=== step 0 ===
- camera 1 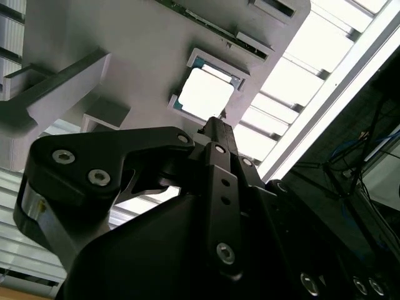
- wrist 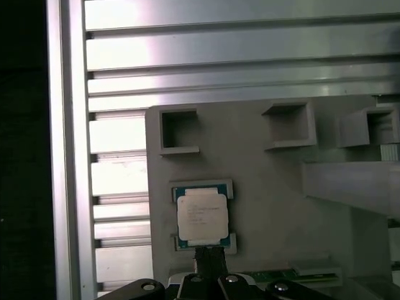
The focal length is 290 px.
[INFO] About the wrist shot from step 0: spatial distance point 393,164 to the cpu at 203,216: 0.147 meters
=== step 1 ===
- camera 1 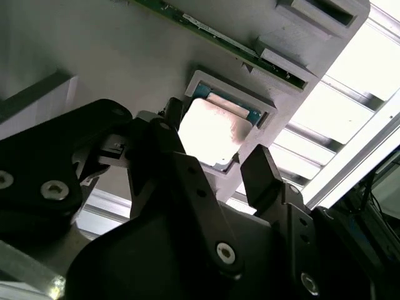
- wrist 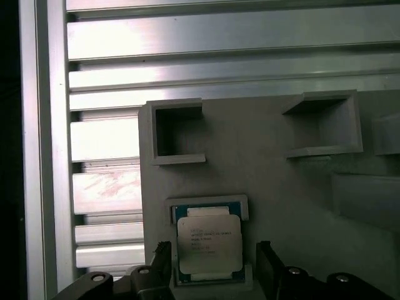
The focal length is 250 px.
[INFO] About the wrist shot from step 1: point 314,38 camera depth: 0.194 meters
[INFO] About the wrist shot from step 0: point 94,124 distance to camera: 0.268 meters
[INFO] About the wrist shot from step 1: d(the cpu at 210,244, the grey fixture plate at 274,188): 0.062 meters
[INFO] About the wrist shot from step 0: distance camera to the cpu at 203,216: 0.245 meters
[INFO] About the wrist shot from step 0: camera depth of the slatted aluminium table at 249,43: 0.276 meters
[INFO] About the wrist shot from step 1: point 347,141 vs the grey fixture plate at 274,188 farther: the grey fixture plate at 274,188
